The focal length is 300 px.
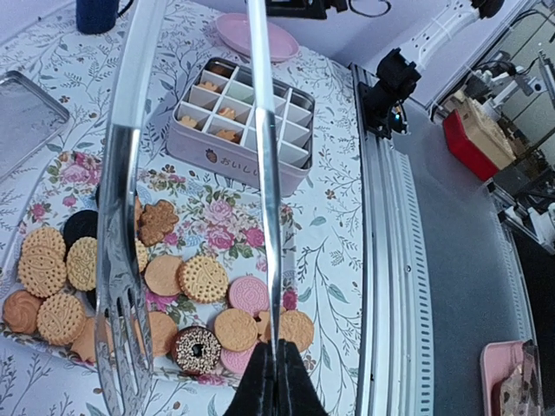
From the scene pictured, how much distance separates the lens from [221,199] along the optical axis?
0.34 meters

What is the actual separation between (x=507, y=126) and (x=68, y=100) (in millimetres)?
5230

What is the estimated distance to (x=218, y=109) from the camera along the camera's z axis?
1.177 feet

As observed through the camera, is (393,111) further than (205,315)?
Yes

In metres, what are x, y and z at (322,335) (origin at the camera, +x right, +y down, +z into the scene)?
(0.052, 0.146, 0.302)

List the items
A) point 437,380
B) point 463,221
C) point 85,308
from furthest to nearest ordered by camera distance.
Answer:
1. point 463,221
2. point 437,380
3. point 85,308

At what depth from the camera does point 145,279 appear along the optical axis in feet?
0.82

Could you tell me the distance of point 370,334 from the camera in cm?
32.6

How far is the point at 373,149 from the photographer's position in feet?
1.78

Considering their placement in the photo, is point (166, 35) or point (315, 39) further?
point (315, 39)

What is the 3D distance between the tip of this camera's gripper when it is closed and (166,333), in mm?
181

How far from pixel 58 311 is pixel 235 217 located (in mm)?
215

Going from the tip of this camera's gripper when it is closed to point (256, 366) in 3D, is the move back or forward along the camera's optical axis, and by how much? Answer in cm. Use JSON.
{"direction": "back", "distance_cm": 1.9}

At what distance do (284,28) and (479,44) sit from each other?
1.853 feet

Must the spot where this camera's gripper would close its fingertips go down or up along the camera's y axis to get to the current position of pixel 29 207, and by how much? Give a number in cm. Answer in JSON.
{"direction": "up", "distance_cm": 4.8}

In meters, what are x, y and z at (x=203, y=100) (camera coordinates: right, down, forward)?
(-0.096, -0.139, 0.373)

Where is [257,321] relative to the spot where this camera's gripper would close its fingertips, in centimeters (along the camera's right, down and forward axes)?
(-1.7, 6.2, 18.0)

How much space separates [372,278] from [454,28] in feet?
1.64

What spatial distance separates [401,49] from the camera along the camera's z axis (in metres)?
0.51

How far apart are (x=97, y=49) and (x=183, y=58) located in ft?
0.52

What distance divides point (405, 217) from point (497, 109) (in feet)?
3.77

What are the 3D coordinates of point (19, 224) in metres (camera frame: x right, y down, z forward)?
(-0.265, 0.021, 0.228)

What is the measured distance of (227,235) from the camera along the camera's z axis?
1.057 feet

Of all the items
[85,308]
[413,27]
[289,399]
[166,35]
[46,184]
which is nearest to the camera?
[289,399]

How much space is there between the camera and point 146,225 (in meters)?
0.28

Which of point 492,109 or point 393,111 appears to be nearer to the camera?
point 393,111

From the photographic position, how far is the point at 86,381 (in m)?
0.19
